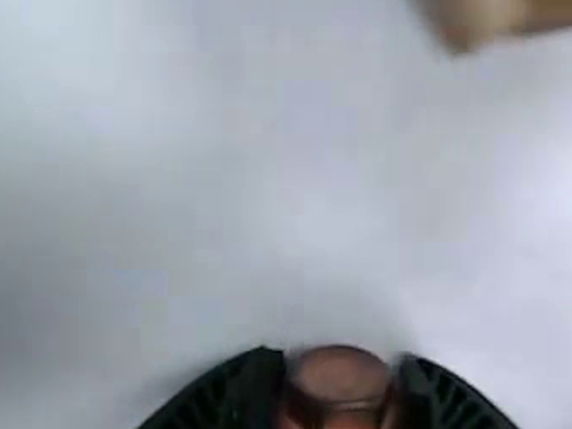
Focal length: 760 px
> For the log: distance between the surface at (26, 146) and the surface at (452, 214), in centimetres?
6.1 centimetres
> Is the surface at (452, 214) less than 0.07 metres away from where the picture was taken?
no
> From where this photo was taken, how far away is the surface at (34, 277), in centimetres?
11.9 centimetres
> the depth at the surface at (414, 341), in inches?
4.7 inches
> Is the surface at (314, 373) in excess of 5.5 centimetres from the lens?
yes
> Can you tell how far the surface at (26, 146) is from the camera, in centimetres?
11.2 centimetres
